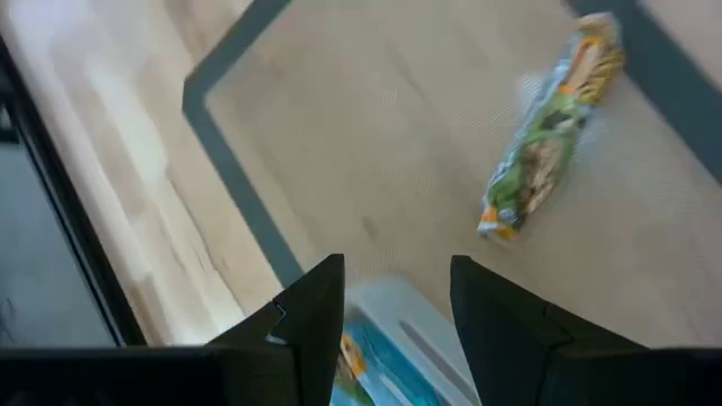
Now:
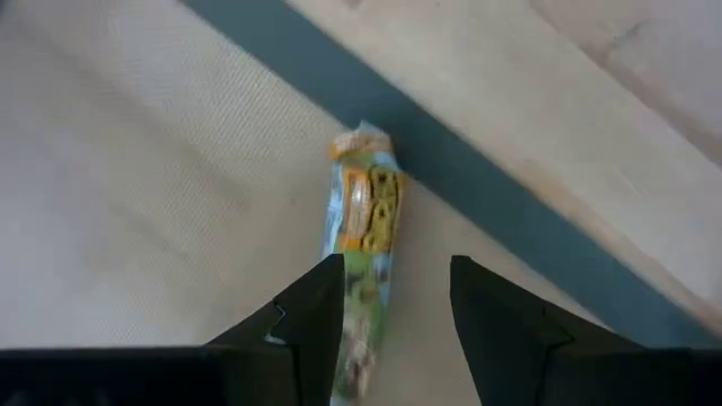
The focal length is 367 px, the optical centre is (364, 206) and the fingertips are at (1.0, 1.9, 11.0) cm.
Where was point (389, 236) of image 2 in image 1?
[599, 94]
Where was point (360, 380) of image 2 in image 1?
[533, 200]
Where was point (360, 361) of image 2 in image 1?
[537, 187]
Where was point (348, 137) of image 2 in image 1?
[594, 16]
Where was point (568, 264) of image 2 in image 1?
out of view
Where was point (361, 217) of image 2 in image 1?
[584, 73]
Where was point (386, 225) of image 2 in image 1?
[600, 84]
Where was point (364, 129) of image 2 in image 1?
[611, 14]
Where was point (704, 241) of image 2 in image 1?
out of view
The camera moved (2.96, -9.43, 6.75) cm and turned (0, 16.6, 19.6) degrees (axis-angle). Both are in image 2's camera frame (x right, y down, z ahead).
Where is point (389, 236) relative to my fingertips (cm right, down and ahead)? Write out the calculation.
Same point in image 1: (599, 94)
Lens distortion: small
Corrected for the turn = (599, 94) rotated by (0, -16.6, -19.6) degrees = (428, 59)
Disparity in y = 59 − 236 = -177 px
Pixels from centre = 59 − 206 = -147 px
Depth = (focal length × move down − pixels from centre × move ahead) ÷ disparity = (367 × (-9.43) − (-147) × 6.75) ÷ (-177) = (-3460.81 − (-992.25)) ÷ (-177) = -2468.56 ÷ (-177) = 13.9 cm
Right of the camera = (x − centre x) × depth ÷ focal length = (389 − 364) × 13.9 ÷ 367 = 0.9 cm
Down from the camera = (y − centre y) × depth ÷ focal length = (236 − 206) × 13.9 ÷ 367 = 1.1 cm
From the fingertips = (right, down, depth) − fingertips = (0.9, 1.1, 13.9) − (1.0, 1.9, 11.0) = (-0.1, -0.8, 2.9) cm
Between the fingers? no
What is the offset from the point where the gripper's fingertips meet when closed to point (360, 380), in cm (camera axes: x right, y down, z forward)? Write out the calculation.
Same point in image 1: (533, 200)
Lens distortion: small
Corrected for the turn = (533, 200) rotated by (0, -16.6, -19.6) degrees = (408, 166)
Disparity in y = 166 − 380 = -214 px
Pixels from centre = 166 − 206 = -40 px
Depth = (focal length × move down − pixels from centre × move ahead) ÷ disparity = (367 × (-9.43) − (-40) × 6.75) ÷ (-214) = (-3460.81 − (-270)) ÷ (-214) = -3190.81 ÷ (-214) = 14.9 cm
Right of the camera = (x − centre x) × depth ÷ focal length = (360 − 364) × 14.9 ÷ 367 = -0.2 cm
Down from the camera = (y − centre y) × depth ÷ focal length = (380 − 206) × 14.9 ÷ 367 = 7.1 cm
From the fingertips = (right, down, depth) − fingertips = (-0.2, 7.1, 14.9) − (1.0, 1.9, 11.0) = (-1.2, 5.2, 3.9) cm
Between the fingers? no
